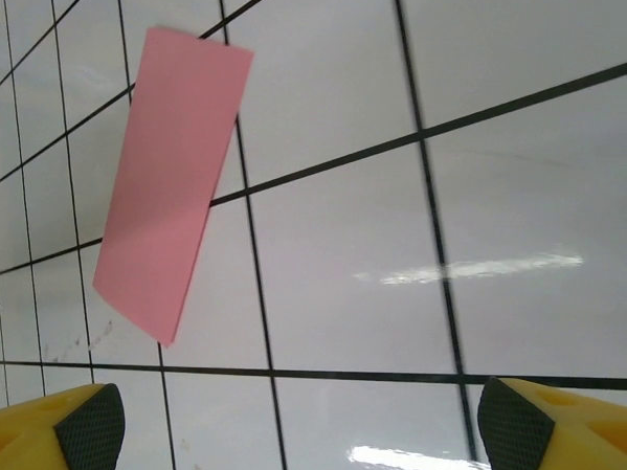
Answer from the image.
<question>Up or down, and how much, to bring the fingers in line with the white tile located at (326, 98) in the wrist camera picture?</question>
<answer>4.9cm up</answer>
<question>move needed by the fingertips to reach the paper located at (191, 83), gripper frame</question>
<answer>6.5cm left / 5.1cm up / 20.7cm forward</answer>
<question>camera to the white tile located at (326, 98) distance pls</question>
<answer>19.7cm</answer>
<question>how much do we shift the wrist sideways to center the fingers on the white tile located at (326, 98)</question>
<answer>1.4cm right</answer>
